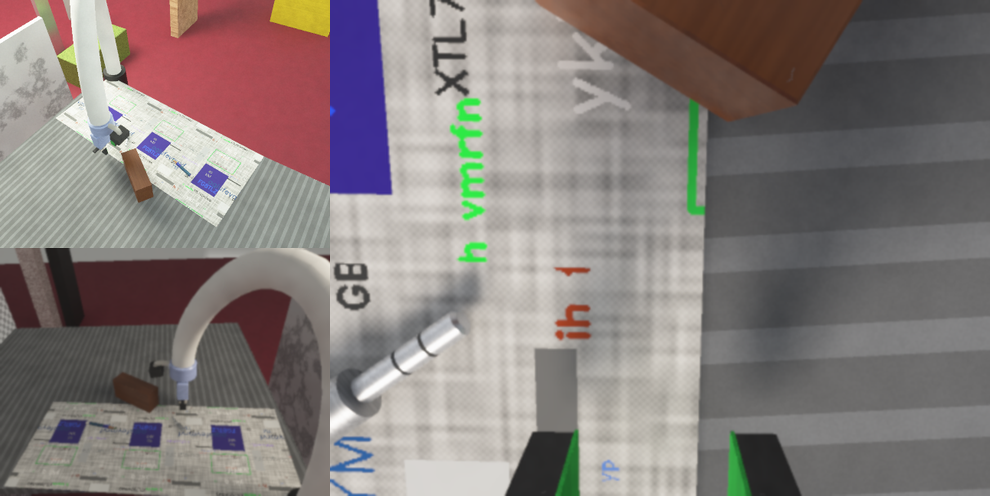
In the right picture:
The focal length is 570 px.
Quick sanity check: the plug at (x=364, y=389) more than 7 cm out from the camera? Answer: yes
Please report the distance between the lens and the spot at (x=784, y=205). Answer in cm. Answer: From where the picture was taken, the spot at (x=784, y=205) is about 12.7 cm away.
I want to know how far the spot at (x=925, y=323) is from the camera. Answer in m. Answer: The spot at (x=925, y=323) has a depth from the camera of 0.131 m.
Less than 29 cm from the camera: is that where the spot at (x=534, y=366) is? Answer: yes
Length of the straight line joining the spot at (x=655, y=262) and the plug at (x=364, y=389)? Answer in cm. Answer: The distance separating the spot at (x=655, y=262) and the plug at (x=364, y=389) is roughly 7.0 cm.
